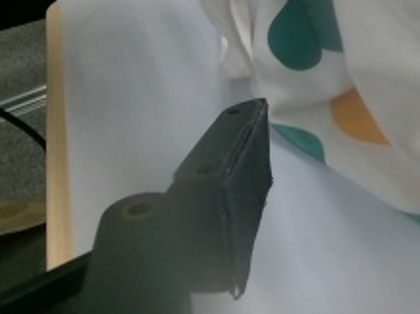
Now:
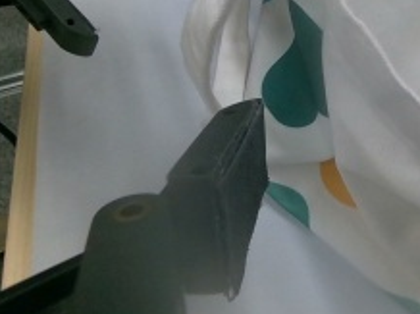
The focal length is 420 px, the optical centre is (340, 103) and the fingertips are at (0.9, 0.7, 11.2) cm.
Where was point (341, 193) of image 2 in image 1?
[357, 127]
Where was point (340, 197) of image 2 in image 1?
[353, 133]
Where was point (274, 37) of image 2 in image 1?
out of view
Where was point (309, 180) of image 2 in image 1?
[321, 120]
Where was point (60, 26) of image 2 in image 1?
out of view
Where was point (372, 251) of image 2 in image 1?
[387, 177]
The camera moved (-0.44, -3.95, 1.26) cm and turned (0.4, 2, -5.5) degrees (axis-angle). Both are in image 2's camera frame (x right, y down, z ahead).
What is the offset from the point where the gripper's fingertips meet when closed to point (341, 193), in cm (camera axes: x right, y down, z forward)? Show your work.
In image 1: (357, 127)
Lens distortion: small
Without the rotation = (357, 127) rotated by (-0.4, -2, 5.5) degrees = (340, 131)
Disparity in y = 131 − 193 = -62 px
Pixels from centre = 131 − 103 = 28 px
Depth = (focal length × move down − pixels from centre × move ahead) / disparity = (420 × (-3.95) − 28 × 1.26) / (-62) = (-1659 − 35.28) / (-62) = -1694.28 / (-62) = 27.3 cm
Right of the camera = (x − centre x) × depth / focal length = (341 − 340) × 27.3 / 420 = 0.1 cm
Down from the camera = (y − centre y) × depth / focal length = (193 − 103) × 27.3 / 420 = 5.8 cm
From the fingertips = (right, down, depth) − fingertips = (0.1, 5.8, 27.3) − (0.9, 0.7, 11.2) = (-0.8, 5.1, 16.1) cm
Would closing now pinch that exact spot? no
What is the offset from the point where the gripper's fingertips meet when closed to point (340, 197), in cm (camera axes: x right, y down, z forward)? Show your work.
In image 1: (353, 133)
Lens distortion: small
Without the rotation = (353, 133) rotated by (-0.4, -2, 5.5) degrees = (335, 136)
Disparity in y = 136 − 197 = -61 px
Pixels from centre = 136 − 103 = 33 px
Depth = (focal length × move down − pixels from centre × move ahead) / disparity = (420 × (-3.95) − 33 × 1.26) / (-61) = (-1659 − 41.58) / (-61) = -1700.58 / (-61) = 27.9 cm
Right of the camera = (x − centre x) × depth / focal length = (340 − 340) × 27.9 / 420 = 0.0 cm
Down from the camera = (y − centre y) × depth / focal length = (197 − 103) × 27.9 / 420 = 6.2 cm
From the fingertips = (right, down, depth) − fingertips = (0.0, 6.2, 27.9) − (0.9, 0.7, 11.2) = (-0.9, 5.5, 16.7) cm
Would closing now pinch that exact spot? no
